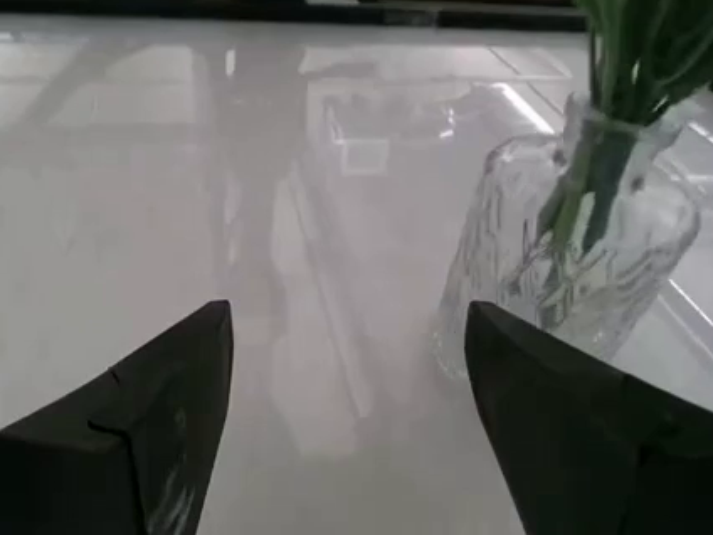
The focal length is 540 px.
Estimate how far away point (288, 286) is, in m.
0.24
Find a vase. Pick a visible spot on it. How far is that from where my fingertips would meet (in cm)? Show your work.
Where the fingertips would meet: at (353, 327), depth: about 10.9 cm
Vase: at (580, 231), depth: about 14.9 cm
Forward = object depth - fingertip depth = 14.9 - 10.9 = 4.0 cm
Right of the fingertips: about 6.7 cm
Down from the fingertips: about -1.9 cm
Total distance = sqrt(forward^2 + right^2 + down^2) = sqrt(4.0^2 + 6.7^2 + (-1.9)^2) = 8.0 cm
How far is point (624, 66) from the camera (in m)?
0.12
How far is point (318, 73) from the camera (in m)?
0.42
